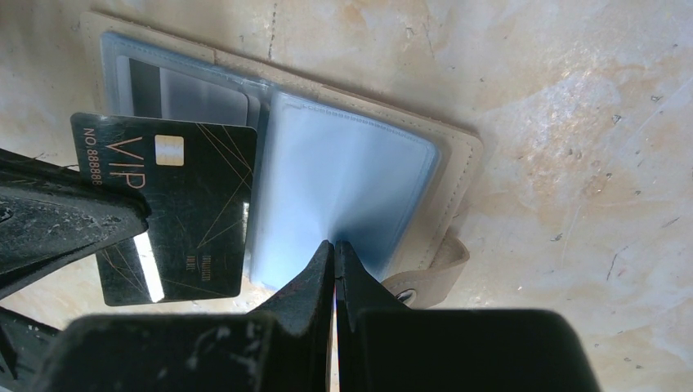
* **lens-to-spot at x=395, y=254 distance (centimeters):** 14.0
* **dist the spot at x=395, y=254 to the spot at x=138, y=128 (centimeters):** 10.1
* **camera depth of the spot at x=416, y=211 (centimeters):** 13.0
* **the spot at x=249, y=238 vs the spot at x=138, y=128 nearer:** spot at x=138, y=128
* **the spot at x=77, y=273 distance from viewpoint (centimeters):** 23.1
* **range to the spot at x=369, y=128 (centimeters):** 11.9
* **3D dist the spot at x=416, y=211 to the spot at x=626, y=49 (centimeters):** 7.7
